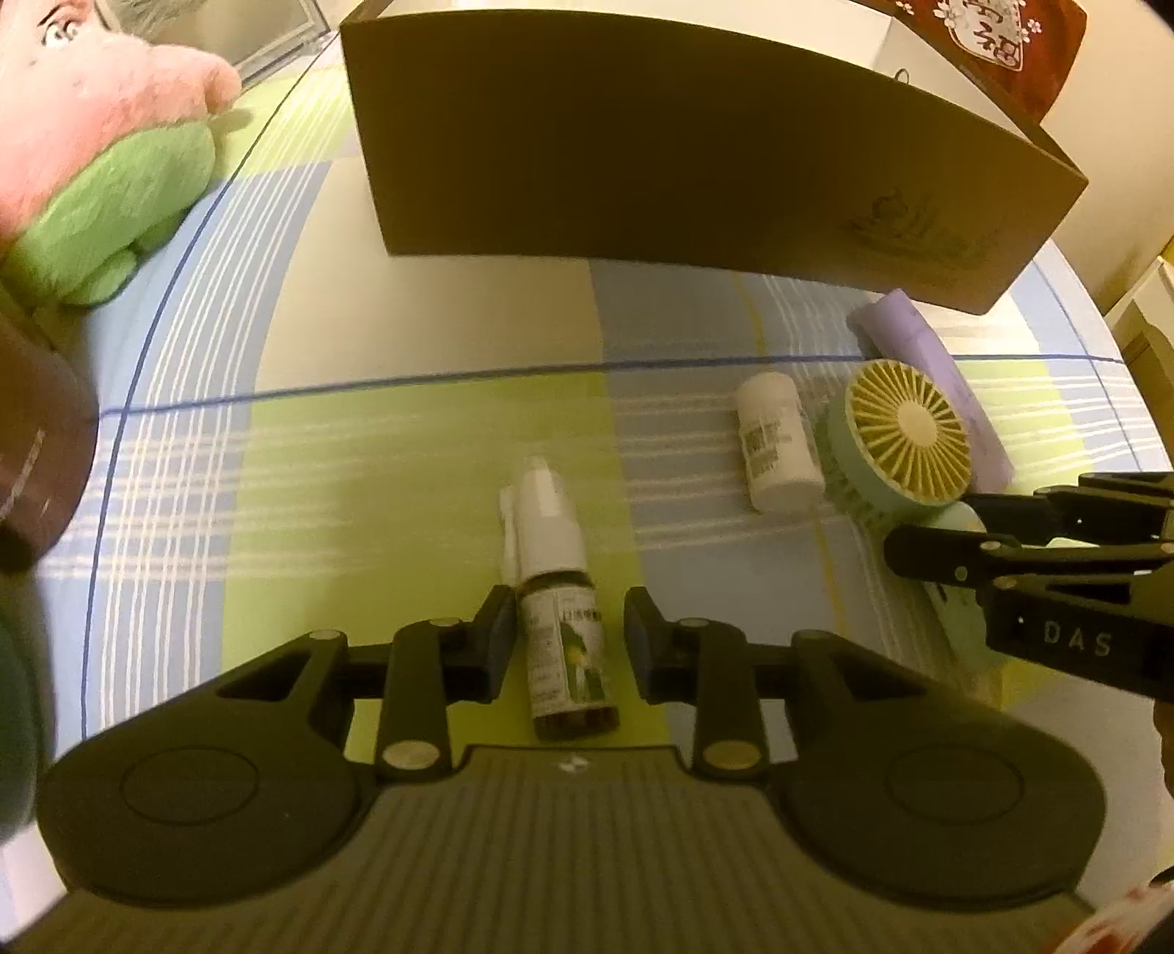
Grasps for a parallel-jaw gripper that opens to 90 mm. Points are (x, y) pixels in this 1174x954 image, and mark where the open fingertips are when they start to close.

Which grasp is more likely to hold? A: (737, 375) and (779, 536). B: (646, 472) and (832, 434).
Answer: A

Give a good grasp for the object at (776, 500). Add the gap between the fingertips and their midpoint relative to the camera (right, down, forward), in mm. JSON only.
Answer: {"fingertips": [[747, 355], [786, 561]], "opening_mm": 86, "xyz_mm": [73, -6, 196]}

